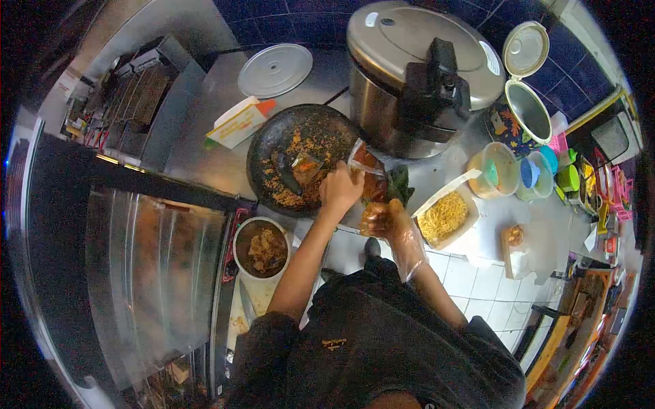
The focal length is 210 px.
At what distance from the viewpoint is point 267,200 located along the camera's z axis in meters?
0.58

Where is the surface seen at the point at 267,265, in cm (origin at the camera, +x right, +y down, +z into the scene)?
(-17.0, 17.4, 55.5)

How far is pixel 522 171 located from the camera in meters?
0.46

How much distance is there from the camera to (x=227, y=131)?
1.820ft

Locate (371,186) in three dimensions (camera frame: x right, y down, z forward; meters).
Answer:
(0.121, -0.047, 0.589)

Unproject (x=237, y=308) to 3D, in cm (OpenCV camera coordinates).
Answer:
(-30.8, 35.7, 59.9)

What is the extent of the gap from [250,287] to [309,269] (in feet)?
1.03

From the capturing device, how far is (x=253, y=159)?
0.59 metres

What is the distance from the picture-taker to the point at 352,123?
1.933 ft

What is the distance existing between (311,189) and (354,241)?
2.742 feet

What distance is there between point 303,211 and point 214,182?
407 mm

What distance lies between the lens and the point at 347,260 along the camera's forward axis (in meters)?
1.31

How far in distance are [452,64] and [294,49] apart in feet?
2.50

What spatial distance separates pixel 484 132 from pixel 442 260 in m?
1.06

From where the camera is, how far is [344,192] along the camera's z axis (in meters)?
0.43

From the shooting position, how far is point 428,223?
572 millimetres

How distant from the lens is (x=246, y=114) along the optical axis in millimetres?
541

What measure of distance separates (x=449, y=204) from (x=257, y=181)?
56.6 cm
